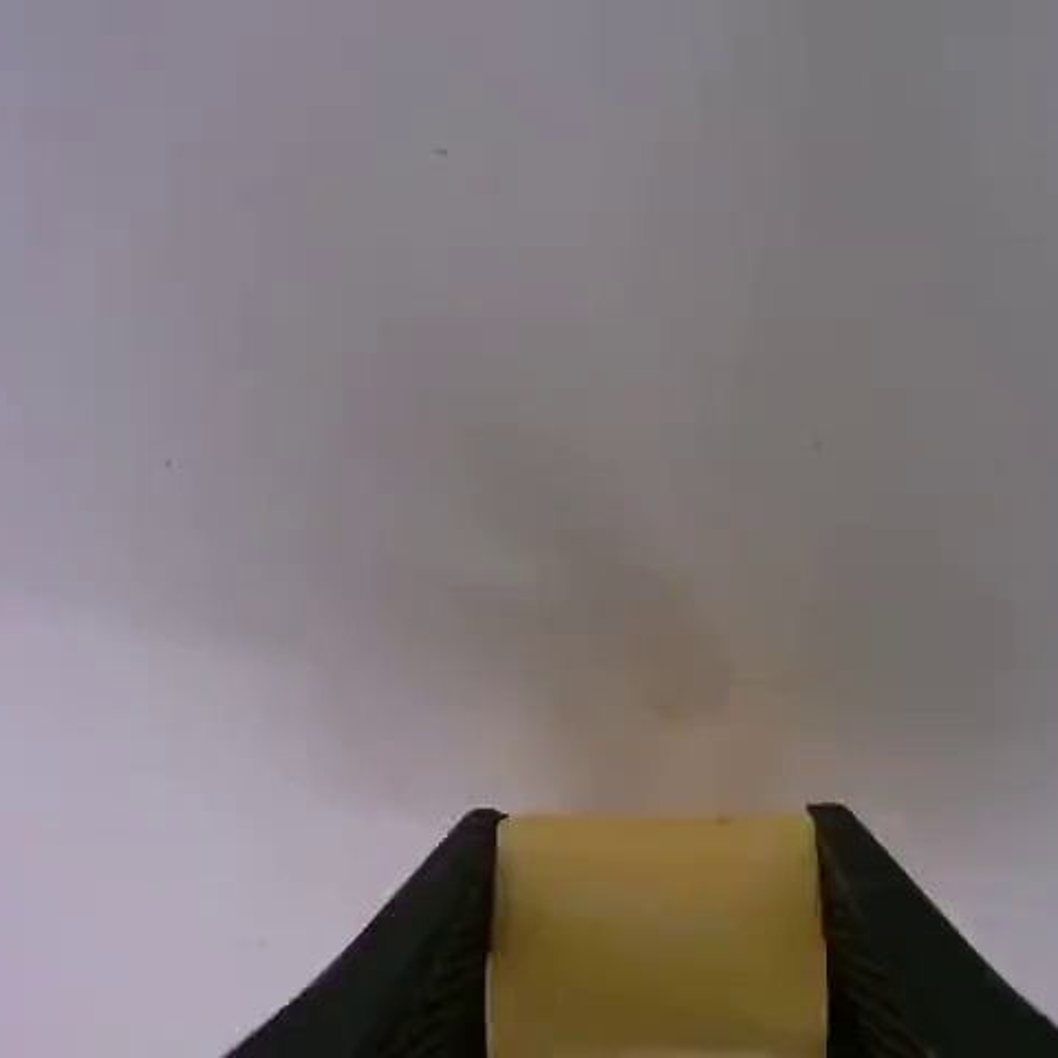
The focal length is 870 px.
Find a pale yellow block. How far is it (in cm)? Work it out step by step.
Pixel: (646, 935)
Edge pixels: (494, 935), (821, 935)
Size in pixels = 821 − 494 = 327 px
Real size ≈ 3.1 cm
Distance from the camera = focal length × real size ÷ size in pixels = 870 × 3.1 ÷ 327 = 8.2 cm
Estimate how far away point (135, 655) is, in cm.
12.6
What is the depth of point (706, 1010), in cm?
8.0
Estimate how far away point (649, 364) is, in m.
0.087
